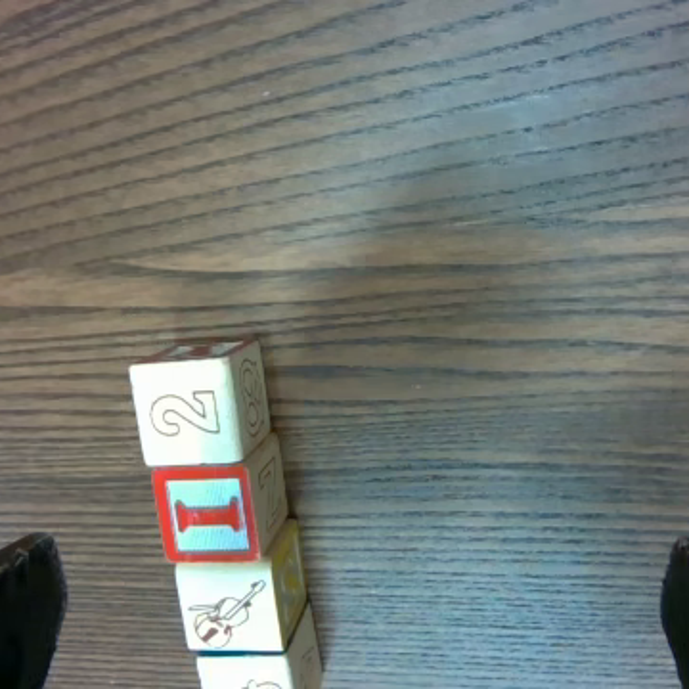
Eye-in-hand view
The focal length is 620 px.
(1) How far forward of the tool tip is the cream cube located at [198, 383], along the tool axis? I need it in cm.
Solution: Looks like 7.9 cm.
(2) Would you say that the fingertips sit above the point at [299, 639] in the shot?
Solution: Yes.
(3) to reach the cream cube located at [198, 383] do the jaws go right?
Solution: No.
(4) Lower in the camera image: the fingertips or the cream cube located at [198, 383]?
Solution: In the camera image, the fingertips appear lower than the cream cube located at [198, 383].
